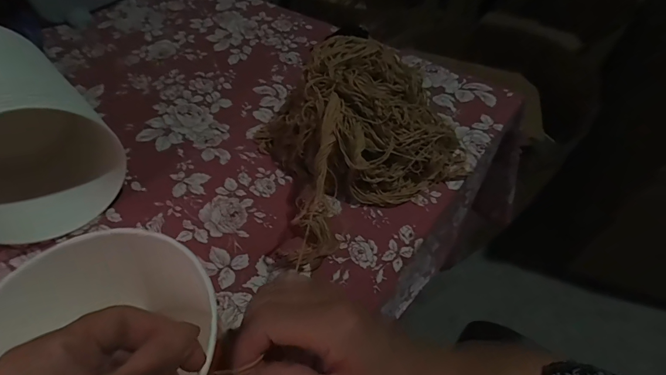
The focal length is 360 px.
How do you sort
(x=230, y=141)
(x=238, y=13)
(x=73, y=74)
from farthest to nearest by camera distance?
(x=238, y=13) > (x=73, y=74) > (x=230, y=141)

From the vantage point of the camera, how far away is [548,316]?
1107mm

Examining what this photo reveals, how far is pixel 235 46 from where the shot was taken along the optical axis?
68.0 centimetres

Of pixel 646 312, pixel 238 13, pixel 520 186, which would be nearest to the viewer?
pixel 238 13

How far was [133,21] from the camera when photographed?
2.475 feet

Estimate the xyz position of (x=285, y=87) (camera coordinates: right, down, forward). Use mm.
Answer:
(-78, -165, 595)

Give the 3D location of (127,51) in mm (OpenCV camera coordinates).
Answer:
(-390, -259, 691)

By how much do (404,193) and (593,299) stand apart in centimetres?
96.2

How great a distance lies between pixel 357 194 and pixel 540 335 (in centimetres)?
101.1

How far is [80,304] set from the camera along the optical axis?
0.294m

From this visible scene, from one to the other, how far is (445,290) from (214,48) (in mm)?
1008

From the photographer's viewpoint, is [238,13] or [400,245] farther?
[238,13]

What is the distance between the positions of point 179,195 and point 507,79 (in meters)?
0.953

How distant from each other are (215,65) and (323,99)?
32.0 centimetres

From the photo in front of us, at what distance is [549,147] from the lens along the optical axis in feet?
3.385

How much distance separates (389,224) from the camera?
0.424 meters

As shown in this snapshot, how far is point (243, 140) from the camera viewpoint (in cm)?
52.3

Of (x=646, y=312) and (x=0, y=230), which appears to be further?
(x=646, y=312)

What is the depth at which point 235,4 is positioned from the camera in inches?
30.99

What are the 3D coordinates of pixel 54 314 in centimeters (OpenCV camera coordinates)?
(-21.6, 9.8, 28.1)

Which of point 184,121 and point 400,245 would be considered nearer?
point 400,245

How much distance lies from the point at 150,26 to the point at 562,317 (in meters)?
1.323

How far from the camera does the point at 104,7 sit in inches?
31.01
